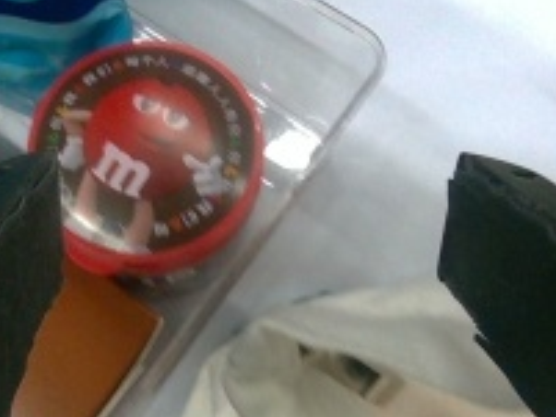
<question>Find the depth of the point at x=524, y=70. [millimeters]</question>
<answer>271 mm</answer>
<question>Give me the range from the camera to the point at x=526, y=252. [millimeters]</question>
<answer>84 mm</answer>
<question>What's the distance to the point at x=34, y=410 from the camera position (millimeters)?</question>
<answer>154 mm</answer>
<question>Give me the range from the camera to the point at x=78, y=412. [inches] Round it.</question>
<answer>6 in</answer>
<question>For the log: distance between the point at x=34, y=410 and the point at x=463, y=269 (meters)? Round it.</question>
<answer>0.12 m</answer>
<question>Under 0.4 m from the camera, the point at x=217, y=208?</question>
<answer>Yes</answer>
